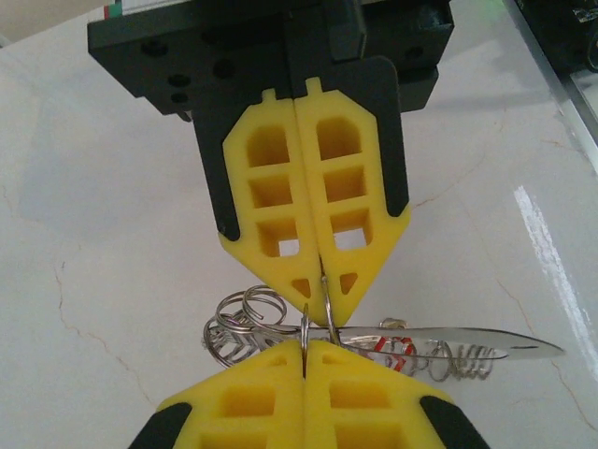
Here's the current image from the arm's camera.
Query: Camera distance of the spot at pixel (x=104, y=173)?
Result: about 40.6 centimeters
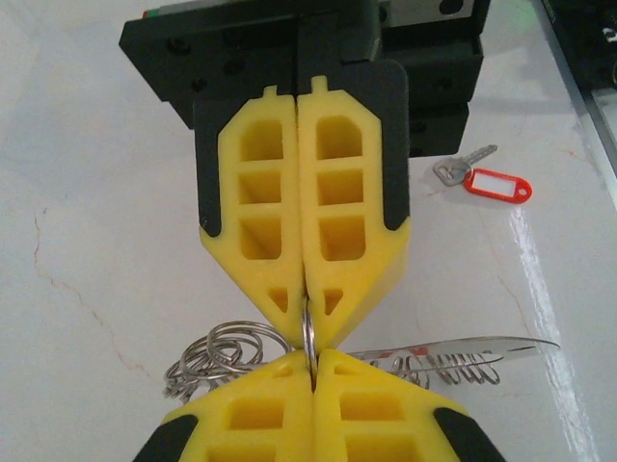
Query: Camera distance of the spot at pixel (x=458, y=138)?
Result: about 13.5 centimeters
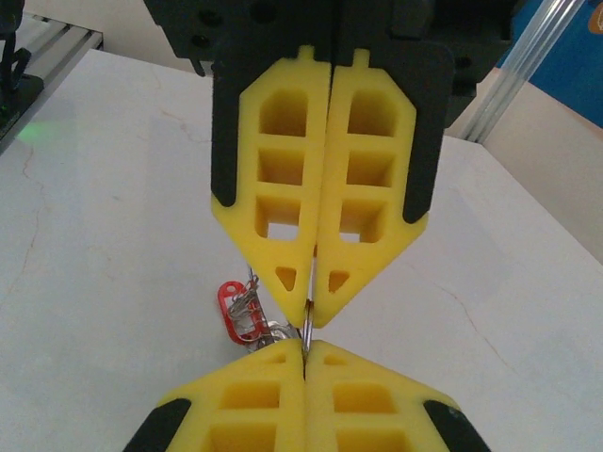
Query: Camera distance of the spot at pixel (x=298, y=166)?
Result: about 8.8 centimeters
